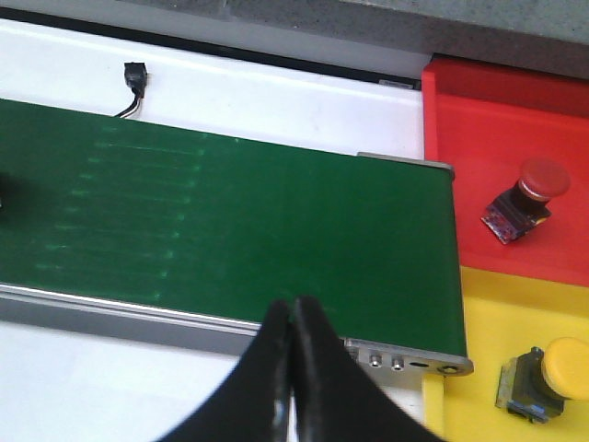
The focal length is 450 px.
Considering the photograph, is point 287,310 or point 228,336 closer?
point 287,310

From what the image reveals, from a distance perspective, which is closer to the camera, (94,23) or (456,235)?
(456,235)

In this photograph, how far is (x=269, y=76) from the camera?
1.669 feet

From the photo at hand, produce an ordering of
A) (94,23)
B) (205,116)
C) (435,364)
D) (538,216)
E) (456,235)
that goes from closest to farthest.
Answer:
(435,364)
(456,235)
(538,216)
(205,116)
(94,23)

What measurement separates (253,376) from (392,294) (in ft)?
0.77

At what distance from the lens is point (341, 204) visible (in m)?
0.34

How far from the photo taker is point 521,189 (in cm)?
36.5

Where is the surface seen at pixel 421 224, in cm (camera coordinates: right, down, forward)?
(9.5, 1.0, 33.2)

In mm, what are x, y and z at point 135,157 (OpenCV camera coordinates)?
(-117, -40, 342)

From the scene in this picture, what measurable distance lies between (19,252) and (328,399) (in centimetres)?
28.4

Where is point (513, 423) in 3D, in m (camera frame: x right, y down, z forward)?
(0.158, 0.151, 0.325)

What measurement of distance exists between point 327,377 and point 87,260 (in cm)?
25.6

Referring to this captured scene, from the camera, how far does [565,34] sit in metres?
0.44

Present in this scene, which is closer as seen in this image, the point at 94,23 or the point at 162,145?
the point at 162,145

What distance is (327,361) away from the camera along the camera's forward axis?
0.270ft

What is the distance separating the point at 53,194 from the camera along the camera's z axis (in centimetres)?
31.8

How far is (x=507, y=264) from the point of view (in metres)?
0.36

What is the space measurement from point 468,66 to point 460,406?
13.22 inches

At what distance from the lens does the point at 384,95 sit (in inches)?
20.00

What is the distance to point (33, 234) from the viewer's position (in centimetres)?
30.0

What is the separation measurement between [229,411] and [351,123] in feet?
1.43

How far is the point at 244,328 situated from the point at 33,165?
0.19 meters

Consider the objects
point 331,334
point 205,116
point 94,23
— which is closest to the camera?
point 331,334
